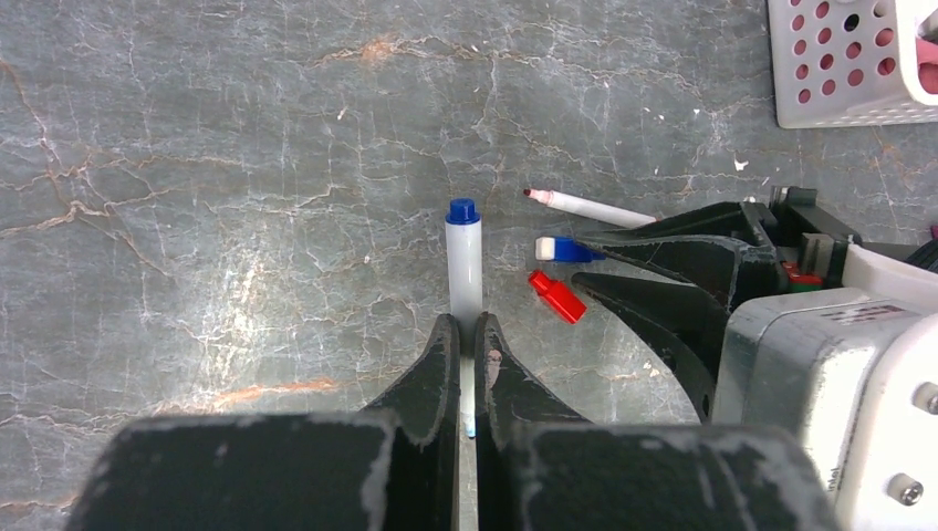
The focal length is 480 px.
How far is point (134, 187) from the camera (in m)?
0.21
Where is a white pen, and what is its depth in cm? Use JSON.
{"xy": [561, 201], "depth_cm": 25.9}
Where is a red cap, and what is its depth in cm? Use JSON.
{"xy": [552, 290], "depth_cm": 25.4}
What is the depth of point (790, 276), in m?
0.14
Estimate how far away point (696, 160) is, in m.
0.29
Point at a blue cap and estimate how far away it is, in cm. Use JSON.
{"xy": [464, 216], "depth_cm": 12.7}
